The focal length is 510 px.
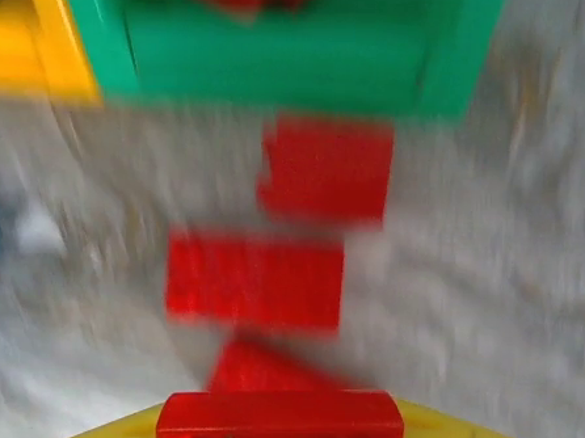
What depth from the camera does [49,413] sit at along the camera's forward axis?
0.688 feet

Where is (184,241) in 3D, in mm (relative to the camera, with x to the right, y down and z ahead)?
(-39, 8, 182)

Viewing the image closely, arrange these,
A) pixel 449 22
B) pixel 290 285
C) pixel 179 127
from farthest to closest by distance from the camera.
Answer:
pixel 179 127 > pixel 290 285 > pixel 449 22

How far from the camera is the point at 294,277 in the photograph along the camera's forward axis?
177mm

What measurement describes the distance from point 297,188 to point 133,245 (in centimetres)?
7.9

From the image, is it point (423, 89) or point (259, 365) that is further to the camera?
point (259, 365)

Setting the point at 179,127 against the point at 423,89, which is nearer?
the point at 423,89

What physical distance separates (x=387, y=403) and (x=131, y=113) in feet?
0.56

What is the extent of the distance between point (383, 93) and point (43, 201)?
144 mm

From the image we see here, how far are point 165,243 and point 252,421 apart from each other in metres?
0.15

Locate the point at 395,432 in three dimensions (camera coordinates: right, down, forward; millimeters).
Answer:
(14, 28, 67)

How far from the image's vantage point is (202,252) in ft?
0.59

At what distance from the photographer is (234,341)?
0.621 feet

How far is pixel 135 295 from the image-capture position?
206 millimetres

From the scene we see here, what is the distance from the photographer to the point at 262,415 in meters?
0.07

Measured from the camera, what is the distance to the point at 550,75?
0.19 metres

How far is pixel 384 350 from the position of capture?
196mm

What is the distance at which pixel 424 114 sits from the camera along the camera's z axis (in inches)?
6.48

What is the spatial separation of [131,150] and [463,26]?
0.13 m

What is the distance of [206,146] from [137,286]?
63 millimetres

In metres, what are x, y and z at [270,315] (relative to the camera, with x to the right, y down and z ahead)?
(-0.008, 0.034, 0.178)

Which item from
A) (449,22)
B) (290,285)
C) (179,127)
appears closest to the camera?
(449,22)

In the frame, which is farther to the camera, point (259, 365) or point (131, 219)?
point (131, 219)
